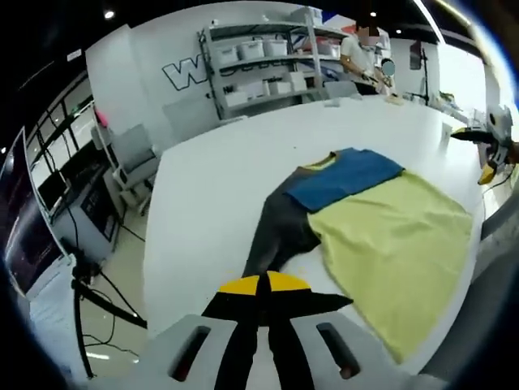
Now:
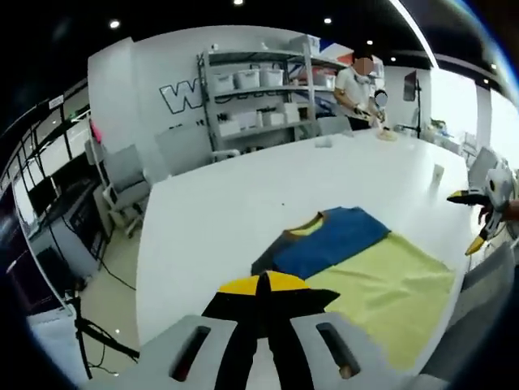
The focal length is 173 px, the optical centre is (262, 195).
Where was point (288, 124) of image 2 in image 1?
[295, 92]
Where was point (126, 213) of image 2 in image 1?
[137, 191]
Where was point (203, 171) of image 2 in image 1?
[212, 133]
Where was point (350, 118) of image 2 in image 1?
[357, 83]
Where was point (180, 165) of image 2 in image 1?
[189, 134]
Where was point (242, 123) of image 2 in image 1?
[249, 93]
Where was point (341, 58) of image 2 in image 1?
[345, 29]
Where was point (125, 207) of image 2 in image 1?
[135, 184]
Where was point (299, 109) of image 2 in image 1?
[306, 78]
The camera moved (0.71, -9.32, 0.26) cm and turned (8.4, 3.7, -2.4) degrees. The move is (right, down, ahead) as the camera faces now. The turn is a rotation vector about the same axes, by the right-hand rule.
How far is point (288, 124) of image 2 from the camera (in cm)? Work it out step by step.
Match in image 1: (295, 92)
Lens distortion: too large to triangulate
Estimated depth ≈ 232.3 cm
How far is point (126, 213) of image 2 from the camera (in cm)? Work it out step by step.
Match in image 1: (137, 191)
Lens distortion: too large to triangulate
Estimated depth ≈ 172.0 cm
